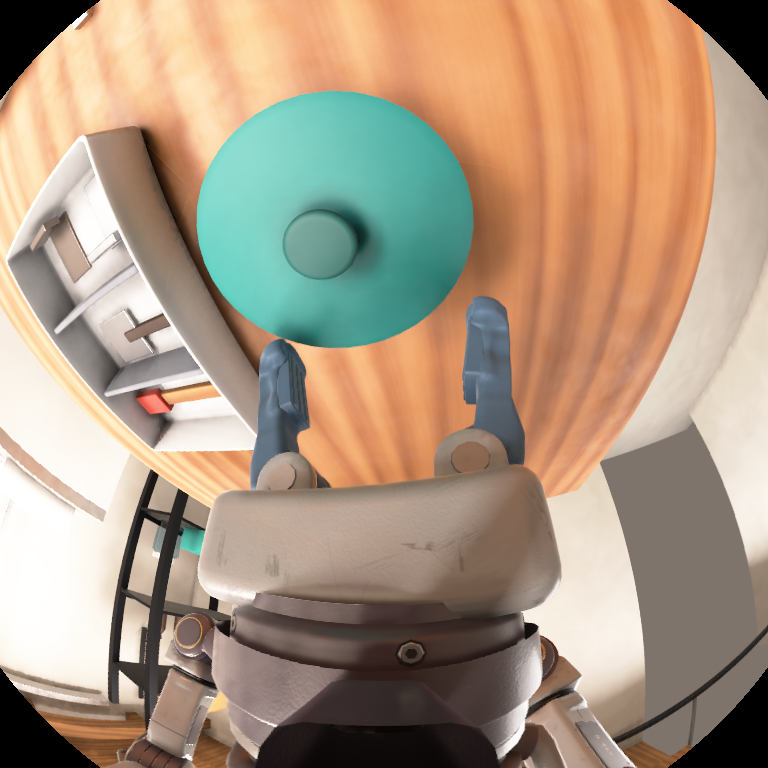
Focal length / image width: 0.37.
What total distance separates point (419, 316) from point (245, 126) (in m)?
0.10

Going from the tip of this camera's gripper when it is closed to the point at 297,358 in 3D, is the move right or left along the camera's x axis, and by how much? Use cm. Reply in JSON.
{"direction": "left", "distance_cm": 3.6}

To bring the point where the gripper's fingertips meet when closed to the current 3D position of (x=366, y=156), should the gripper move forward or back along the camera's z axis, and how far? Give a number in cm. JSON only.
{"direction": "back", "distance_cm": 4.9}

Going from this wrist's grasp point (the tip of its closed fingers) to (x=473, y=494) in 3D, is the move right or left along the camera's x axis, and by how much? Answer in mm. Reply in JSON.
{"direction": "right", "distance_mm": 17}

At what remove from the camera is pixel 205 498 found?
1.701ft

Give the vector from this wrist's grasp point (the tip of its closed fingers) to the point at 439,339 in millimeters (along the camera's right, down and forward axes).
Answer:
(45, -14, 95)

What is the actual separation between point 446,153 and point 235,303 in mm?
104

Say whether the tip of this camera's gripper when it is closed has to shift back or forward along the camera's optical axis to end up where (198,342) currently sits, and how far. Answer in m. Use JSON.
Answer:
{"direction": "forward", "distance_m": 0.044}

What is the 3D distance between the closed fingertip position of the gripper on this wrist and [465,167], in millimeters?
112

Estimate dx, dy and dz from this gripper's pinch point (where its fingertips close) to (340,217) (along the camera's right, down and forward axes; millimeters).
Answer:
(-12, -32, -42)

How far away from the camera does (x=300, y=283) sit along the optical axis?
108 millimetres

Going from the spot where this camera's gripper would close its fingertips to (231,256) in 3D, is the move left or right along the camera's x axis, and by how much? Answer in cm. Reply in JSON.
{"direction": "left", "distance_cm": 5.9}

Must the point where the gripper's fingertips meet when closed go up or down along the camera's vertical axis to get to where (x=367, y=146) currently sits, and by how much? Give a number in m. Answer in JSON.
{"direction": "up", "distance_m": 0.056}

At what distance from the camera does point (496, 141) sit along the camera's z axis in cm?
11.1

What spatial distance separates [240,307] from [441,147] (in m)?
0.10

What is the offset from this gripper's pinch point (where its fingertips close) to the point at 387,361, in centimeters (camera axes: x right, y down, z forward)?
(0.5, 0.2, 11.2)

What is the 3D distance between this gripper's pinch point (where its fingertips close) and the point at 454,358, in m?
0.12

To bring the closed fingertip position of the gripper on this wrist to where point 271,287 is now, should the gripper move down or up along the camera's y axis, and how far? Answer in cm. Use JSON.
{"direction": "up", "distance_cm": 1.9}

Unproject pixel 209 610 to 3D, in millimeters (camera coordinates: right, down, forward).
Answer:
(-1207, 1566, 1287)

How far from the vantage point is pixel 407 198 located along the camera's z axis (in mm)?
84
